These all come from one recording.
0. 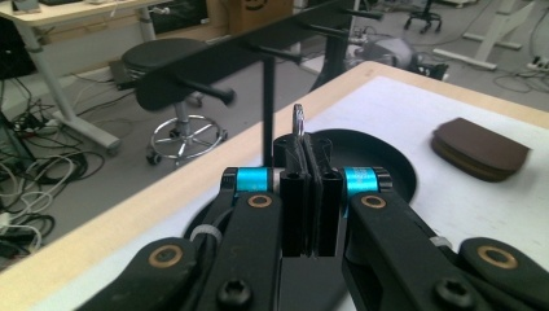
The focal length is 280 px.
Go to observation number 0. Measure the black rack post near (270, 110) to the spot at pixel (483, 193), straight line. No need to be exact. Approximately 291 mm.
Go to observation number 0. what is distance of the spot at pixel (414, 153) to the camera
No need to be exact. Maybe 403 mm.
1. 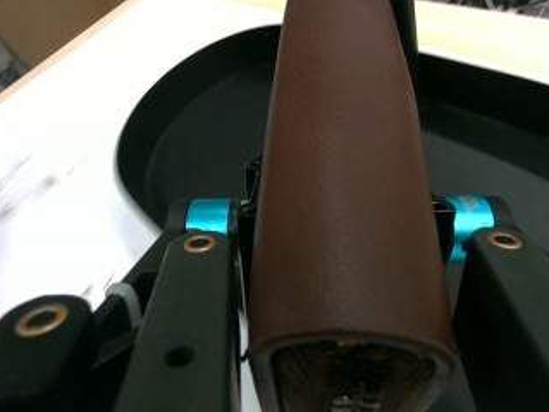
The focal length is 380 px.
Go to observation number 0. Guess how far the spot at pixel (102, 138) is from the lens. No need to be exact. The camera is 1351 mm from the spot at pixel (102, 138).
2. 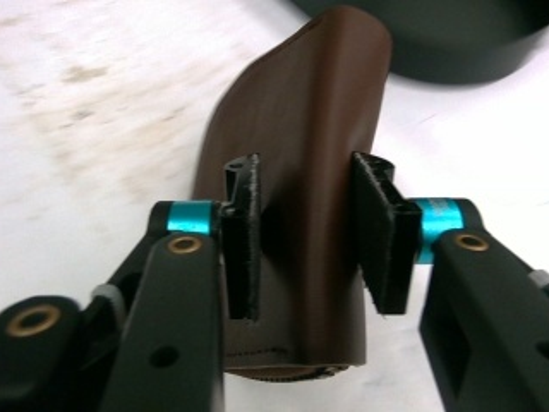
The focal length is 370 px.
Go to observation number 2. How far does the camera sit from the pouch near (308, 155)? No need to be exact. Somewhere near 104 mm.
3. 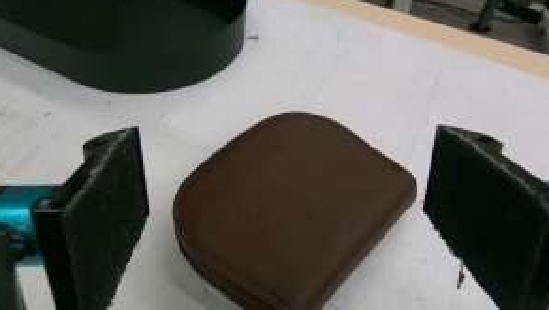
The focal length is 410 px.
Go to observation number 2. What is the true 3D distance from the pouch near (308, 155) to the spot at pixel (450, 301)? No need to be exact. Roughly 52 mm in a straight line.
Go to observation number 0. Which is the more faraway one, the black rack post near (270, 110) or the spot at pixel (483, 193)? That would be the spot at pixel (483, 193).
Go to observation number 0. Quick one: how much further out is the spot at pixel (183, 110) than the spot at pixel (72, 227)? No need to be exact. 253 mm more distance.
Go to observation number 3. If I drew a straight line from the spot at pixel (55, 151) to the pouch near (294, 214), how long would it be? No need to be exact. Around 147 mm, point to point.
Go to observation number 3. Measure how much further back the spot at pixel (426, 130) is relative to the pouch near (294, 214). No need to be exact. 88 mm.
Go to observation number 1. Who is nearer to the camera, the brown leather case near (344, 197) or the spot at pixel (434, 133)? Closer: the brown leather case near (344, 197)
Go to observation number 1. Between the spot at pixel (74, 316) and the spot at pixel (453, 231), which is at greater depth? The more distant is the spot at pixel (453, 231).
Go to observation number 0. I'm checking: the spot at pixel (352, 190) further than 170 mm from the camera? no
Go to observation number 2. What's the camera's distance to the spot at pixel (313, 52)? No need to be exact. I'd say 118 mm.
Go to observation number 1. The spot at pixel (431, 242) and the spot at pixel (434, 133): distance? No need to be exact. My estimate is 137 mm.
